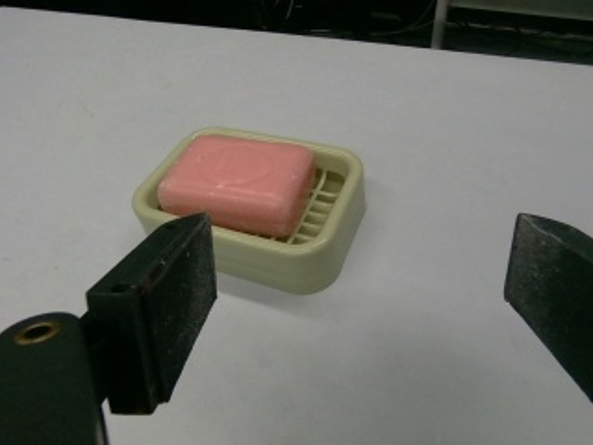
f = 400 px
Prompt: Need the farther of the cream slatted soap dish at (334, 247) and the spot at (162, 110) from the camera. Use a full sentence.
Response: From the camera's viewpoint, the farther of the cream slatted soap dish at (334, 247) and the spot at (162, 110) is the spot at (162, 110).

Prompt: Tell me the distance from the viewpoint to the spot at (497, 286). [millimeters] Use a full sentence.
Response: Seen from the camera, the spot at (497, 286) lies at a depth of 204 mm.

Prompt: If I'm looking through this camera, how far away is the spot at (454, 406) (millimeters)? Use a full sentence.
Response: Along the camera's viewing axis, the spot at (454, 406) is 169 mm out.

